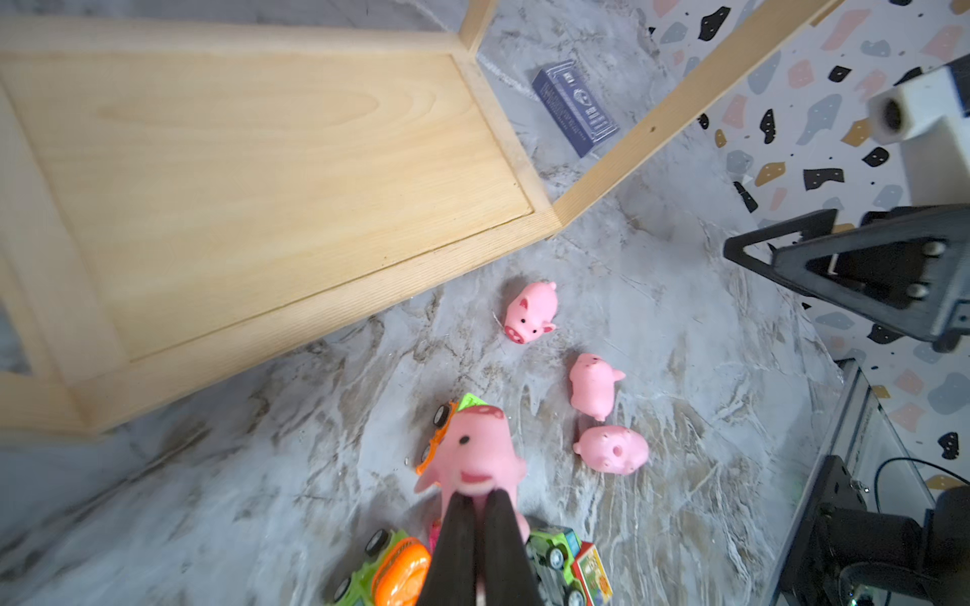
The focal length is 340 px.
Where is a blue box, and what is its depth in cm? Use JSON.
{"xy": [584, 122], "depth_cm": 34.3}
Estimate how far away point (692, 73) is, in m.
0.180
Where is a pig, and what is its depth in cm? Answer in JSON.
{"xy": [530, 312], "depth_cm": 23.8}
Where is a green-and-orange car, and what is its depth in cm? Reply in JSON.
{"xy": [389, 579], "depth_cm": 15.1}
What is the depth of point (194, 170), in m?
0.171
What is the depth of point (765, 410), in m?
0.382
